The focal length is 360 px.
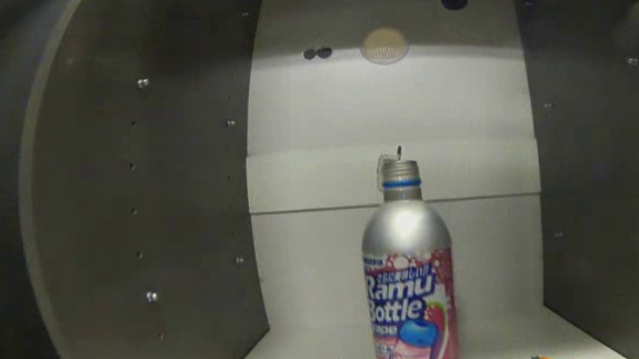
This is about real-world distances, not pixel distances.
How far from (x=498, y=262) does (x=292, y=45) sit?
403 mm

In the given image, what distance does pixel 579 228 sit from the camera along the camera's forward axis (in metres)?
0.264

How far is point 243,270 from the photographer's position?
38.4 centimetres

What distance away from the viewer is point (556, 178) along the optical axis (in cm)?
31.2

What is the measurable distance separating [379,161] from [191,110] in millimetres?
214

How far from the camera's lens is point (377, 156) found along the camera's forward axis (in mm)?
400

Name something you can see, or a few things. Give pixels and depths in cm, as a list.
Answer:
- white back panel (390, 97): 40.6 cm
- silver bottle (408, 295): 20.7 cm

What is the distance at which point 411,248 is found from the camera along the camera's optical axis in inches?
8.25

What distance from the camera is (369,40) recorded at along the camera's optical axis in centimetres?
41.9

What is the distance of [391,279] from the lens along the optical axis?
0.211 meters

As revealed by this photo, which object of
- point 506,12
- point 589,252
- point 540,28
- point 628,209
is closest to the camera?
point 628,209

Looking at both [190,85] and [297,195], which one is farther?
[297,195]

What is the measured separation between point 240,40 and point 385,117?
0.213m

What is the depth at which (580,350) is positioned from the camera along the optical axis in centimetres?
20.9

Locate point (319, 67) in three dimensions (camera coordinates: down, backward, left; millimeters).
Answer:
(-156, -426, 8)

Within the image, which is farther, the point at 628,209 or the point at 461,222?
the point at 461,222

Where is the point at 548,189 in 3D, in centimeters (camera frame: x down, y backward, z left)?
(0.9, -33.4, -25.1)

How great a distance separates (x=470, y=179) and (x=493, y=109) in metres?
0.104
